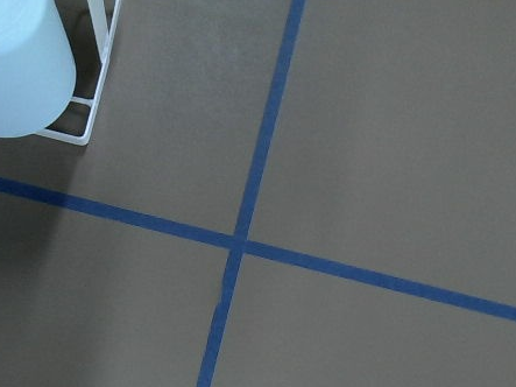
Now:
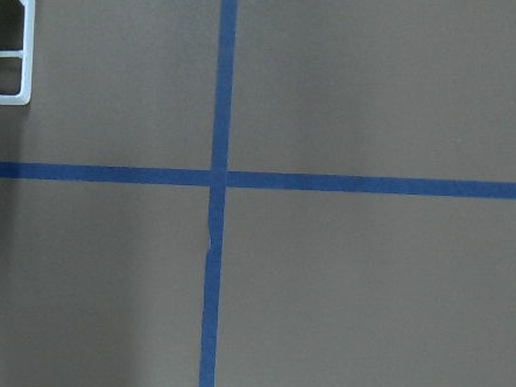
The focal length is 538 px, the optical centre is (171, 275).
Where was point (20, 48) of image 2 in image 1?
[90, 97]
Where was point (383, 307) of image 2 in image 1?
[356, 380]
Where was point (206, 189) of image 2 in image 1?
[226, 251]
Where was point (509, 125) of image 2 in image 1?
[481, 249]
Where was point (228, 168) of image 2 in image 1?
[248, 237]
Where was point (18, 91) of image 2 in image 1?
[81, 134]
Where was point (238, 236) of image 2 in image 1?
[245, 296]
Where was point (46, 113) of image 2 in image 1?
[99, 157]
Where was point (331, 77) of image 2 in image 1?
[346, 179]
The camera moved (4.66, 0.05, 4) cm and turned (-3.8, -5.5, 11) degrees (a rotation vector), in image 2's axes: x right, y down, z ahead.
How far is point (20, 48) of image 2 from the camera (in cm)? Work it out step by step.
In image 1: (90, 97)
Lens distortion: small
With the camera's turn undone = (90, 97) rotated by (3.8, 5.5, -11) degrees = (105, 73)
Disparity in x = 105 - 20 = 85 px
Pixels from centre = 105 - 171 = -66 px
Depth = (focal length · move right - pixels from centre · move ahead) / disparity = (538 · 4.66 - (-66) · 4) / 85 = (2507.08 - (-264)) / 85 = 2771.08 / 85 = 32.6 cm
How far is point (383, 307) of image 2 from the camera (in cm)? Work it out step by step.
In image 1: (356, 380)
Lens distortion: small
With the camera's turn undone = (356, 380) rotated by (3.8, 5.5, -11) degrees = (428, 304)
Disparity in x = 428 - 383 = 45 px
Pixels from centre = 428 - 171 = 257 px
Depth = (focal length · move right - pixels from centre · move ahead) / disparity = (538 · 4.66 - 257 · 4) / 45 = (2507.08 - 1028) / 45 = 1479.08 / 45 = 32.9 cm
